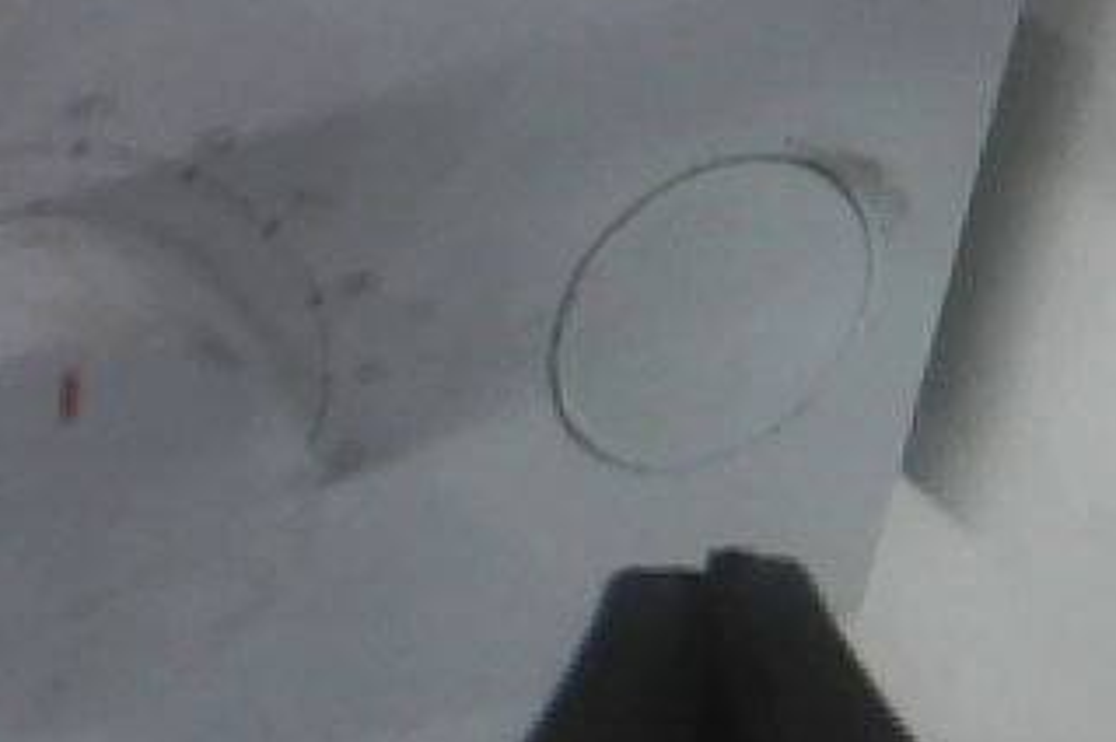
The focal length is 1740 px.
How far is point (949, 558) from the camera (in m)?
0.210
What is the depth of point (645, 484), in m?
0.170
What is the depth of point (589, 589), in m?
0.174
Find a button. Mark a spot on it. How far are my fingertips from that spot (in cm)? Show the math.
Where the fingertips would meet: at (700, 691), depth: about 12.0 cm
Button: at (704, 316), depth: about 16.2 cm
Ahead = object depth - fingertip depth = 16.2 - 12.0 = 4.2 cm
Right of the fingertips: about 0.0 cm
Down from the fingertips: about -2.4 cm
Total distance = sqrt(ahead^2 + right^2 + down^2) = sqrt(4.2^2 + 0.0^2 + (-2.4)^2) = 4.8 cm
